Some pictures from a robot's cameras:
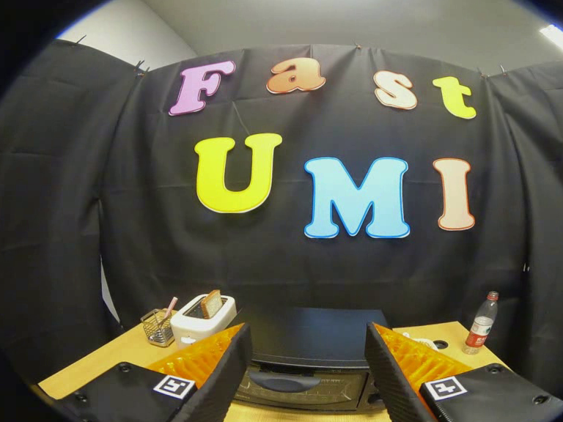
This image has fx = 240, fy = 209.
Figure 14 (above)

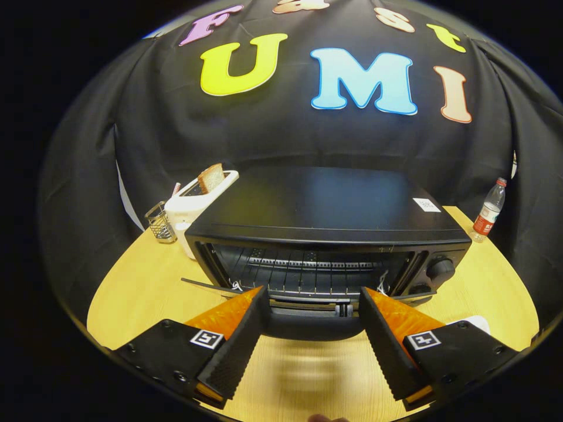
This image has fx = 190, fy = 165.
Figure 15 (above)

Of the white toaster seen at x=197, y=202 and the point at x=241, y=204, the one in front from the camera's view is the point at x=241, y=204.
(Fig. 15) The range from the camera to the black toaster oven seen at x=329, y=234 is 166 mm.
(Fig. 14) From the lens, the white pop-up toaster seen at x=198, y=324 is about 444 mm away.
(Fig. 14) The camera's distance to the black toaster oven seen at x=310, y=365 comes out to 274 mm.
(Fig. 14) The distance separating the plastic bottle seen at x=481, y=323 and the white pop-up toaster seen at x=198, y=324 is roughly 698 mm.
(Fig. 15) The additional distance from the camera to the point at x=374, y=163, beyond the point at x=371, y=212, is 353 mm.
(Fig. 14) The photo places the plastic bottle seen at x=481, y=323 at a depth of 362 mm.
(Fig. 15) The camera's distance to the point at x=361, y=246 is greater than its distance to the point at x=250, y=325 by 59 mm.
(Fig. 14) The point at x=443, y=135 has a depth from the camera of 694 mm.
